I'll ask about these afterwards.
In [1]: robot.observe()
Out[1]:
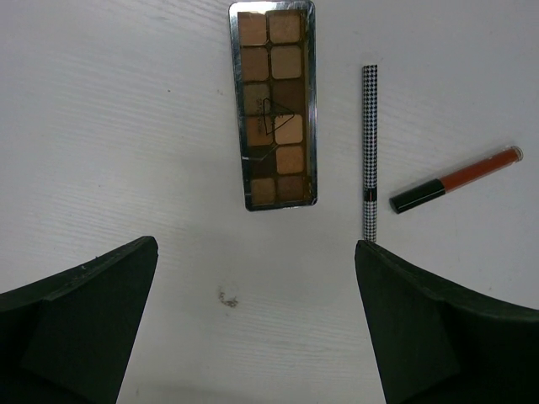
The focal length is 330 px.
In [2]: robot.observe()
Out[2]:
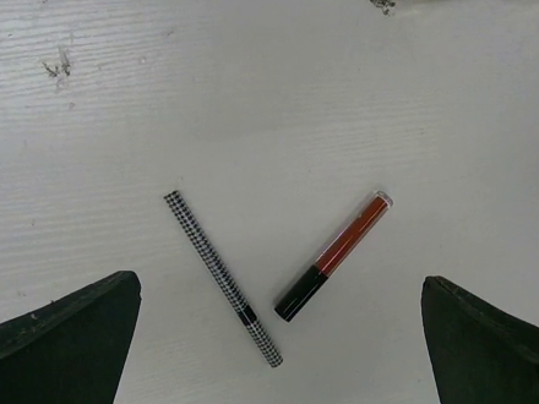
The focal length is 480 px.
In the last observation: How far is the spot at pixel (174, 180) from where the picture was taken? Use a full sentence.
The spot at pixel (174, 180) has a depth from the camera of 287 mm.
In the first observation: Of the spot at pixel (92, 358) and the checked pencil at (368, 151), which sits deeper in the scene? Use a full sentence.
Between the spot at pixel (92, 358) and the checked pencil at (368, 151), the greater distance from the camera belongs to the checked pencil at (368, 151).
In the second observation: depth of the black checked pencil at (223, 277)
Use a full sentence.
The z-distance from the camera to the black checked pencil at (223, 277) is 292 mm.
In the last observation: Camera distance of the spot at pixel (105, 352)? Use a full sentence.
The camera sees the spot at pixel (105, 352) at a depth of 126 mm.
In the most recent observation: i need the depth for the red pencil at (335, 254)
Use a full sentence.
The estimated depth of the red pencil at (335, 254) from the camera is 303 mm.
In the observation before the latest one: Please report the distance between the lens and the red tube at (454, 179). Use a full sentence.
From the lens, the red tube at (454, 179) is about 245 mm away.
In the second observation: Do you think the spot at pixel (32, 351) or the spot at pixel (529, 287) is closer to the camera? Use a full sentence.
For the spot at pixel (32, 351) versus the spot at pixel (529, 287), closer to the camera is the spot at pixel (32, 351).
